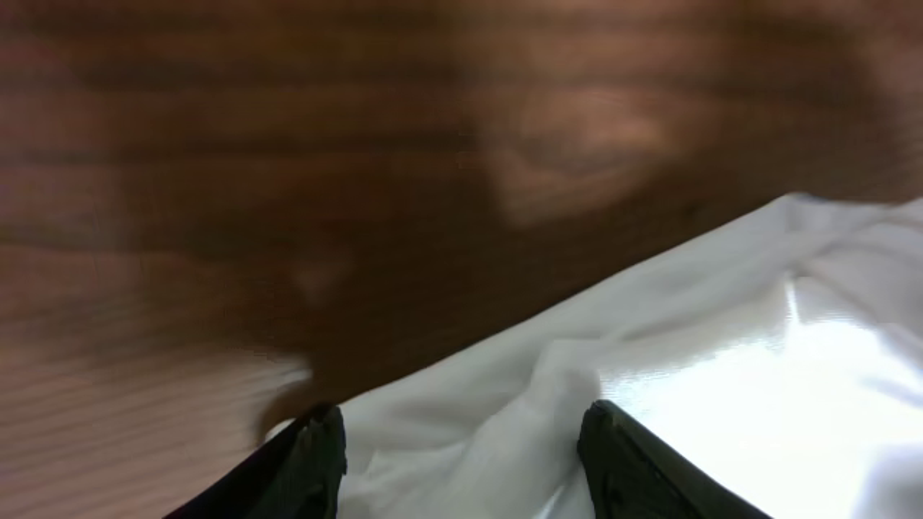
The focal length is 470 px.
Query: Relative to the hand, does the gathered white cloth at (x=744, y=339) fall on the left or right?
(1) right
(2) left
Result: (1) right
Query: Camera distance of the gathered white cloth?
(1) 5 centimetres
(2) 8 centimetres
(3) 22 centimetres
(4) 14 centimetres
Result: (4) 14 centimetres
